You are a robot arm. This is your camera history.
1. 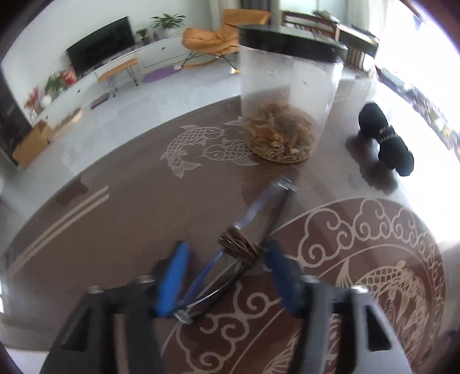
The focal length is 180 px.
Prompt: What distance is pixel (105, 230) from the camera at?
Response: About 15.6 centimetres.

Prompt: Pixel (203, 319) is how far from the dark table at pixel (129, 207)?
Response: approx 12.9 centimetres

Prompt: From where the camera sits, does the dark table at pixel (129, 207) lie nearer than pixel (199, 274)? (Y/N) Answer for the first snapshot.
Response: N

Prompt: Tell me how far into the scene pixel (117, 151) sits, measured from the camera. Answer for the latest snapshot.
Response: I'd say 21.5 centimetres.

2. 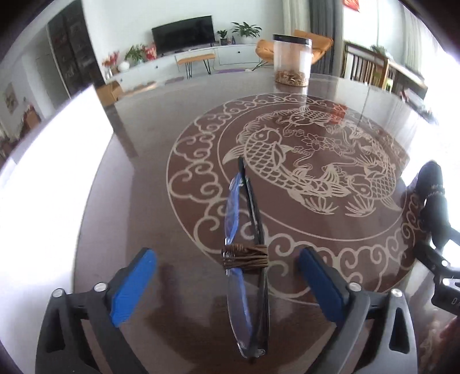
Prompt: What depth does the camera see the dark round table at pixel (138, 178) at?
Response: Approximately 18.6 centimetres.

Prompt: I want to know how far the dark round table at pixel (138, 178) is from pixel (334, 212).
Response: About 20.5 centimetres apart.

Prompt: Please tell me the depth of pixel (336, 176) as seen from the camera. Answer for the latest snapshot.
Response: Depth: 15.9 centimetres.

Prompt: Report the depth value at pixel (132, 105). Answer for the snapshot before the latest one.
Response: 129.9 centimetres or so.

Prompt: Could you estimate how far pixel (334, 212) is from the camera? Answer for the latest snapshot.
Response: Pixel (334, 212) sits about 13.6 centimetres away.

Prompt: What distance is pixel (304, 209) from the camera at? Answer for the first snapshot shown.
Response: Depth: 15.0 centimetres.

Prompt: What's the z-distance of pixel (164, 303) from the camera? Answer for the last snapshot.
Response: It's about 10.9 centimetres away.

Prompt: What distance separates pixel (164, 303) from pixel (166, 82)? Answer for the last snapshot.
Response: Close to 266.2 centimetres.

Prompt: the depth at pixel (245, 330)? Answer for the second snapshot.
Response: It's roughly 9.0 centimetres from the lens.

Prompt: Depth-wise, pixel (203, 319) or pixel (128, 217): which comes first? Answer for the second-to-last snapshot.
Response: That's pixel (203, 319).

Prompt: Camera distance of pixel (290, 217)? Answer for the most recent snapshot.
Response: 13.9 centimetres.

